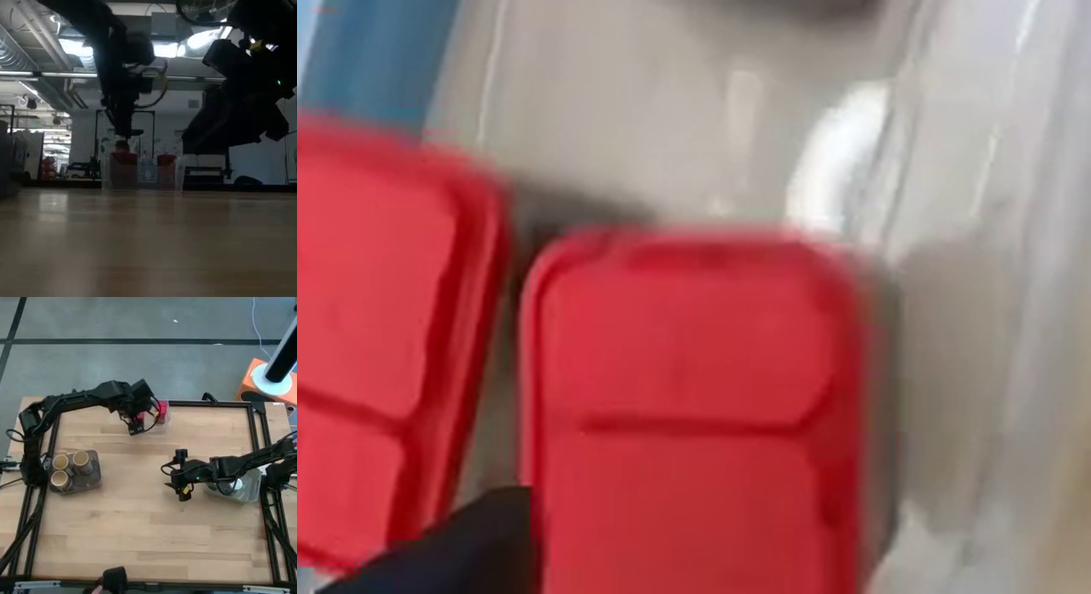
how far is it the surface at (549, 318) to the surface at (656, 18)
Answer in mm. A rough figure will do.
Around 104 millimetres.
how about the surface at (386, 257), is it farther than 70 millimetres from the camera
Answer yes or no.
Yes.
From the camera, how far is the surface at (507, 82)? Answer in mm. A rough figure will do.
Around 234 millimetres.
